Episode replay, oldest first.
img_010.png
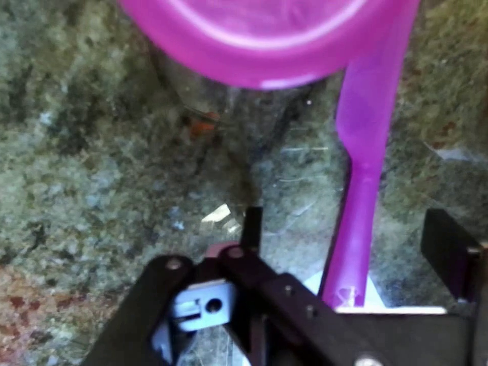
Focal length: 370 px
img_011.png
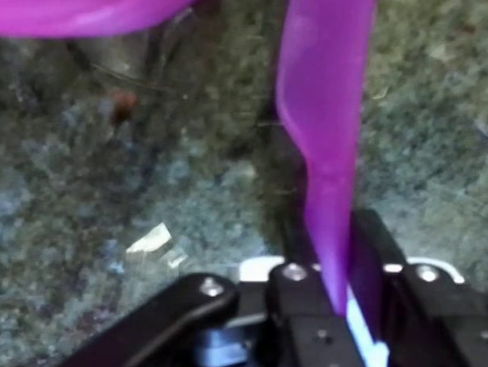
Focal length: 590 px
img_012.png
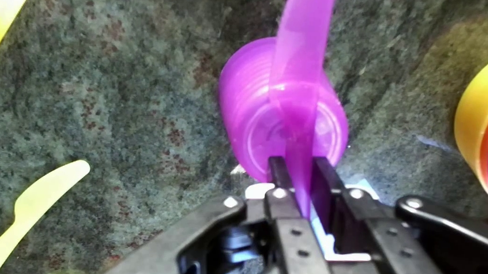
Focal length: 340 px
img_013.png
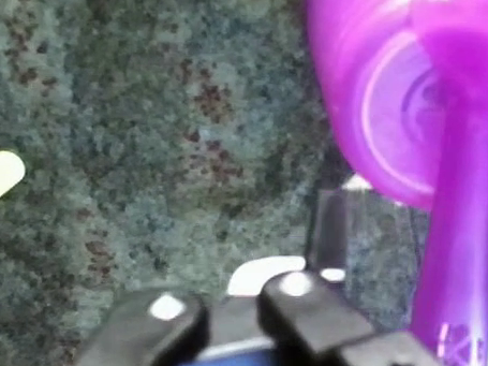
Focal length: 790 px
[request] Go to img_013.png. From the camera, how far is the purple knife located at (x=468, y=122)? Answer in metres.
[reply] 0.163 metres
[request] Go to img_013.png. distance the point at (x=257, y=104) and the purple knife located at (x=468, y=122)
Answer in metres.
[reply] 0.116 metres
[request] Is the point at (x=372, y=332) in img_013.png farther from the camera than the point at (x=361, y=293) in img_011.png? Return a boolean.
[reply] false
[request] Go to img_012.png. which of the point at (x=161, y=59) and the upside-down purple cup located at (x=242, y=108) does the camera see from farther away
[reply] the point at (x=161, y=59)
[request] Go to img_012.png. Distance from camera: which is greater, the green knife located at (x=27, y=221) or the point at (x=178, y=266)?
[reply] the green knife located at (x=27, y=221)
